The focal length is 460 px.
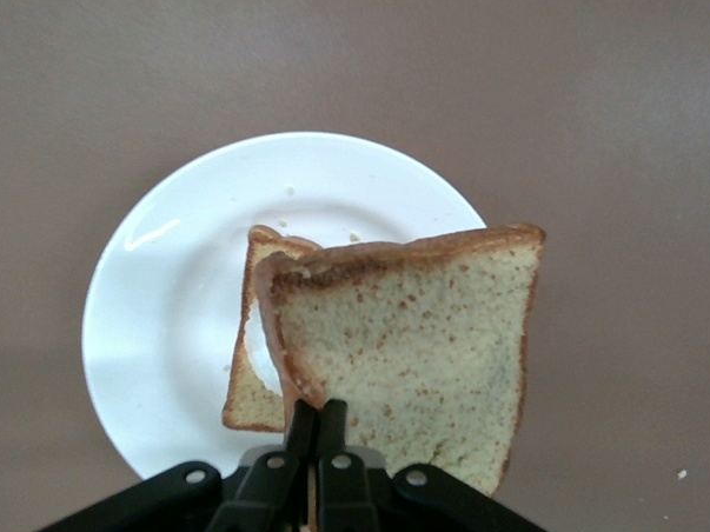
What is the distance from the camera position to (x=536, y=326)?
292 millimetres

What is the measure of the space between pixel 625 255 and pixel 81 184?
1.067ft

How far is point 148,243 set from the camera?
0.754 ft

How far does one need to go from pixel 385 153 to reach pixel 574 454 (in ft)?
0.820

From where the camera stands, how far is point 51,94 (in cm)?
23.0

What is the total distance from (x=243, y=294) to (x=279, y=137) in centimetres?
8.5

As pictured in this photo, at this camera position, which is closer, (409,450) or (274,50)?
(409,450)

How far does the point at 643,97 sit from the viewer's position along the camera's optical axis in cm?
27.0

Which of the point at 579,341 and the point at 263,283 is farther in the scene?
the point at 579,341

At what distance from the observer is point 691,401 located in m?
0.321

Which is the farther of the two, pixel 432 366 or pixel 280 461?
pixel 432 366

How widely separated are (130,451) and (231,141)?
180mm

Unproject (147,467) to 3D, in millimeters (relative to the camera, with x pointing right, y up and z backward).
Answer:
(-117, -114, -256)

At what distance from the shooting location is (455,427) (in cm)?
17.9

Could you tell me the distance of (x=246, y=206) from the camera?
238 mm

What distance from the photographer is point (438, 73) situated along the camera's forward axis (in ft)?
0.826

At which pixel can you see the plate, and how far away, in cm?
(173, 297), 24.6 cm

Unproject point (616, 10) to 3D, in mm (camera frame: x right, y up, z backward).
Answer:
(149, 146, -257)
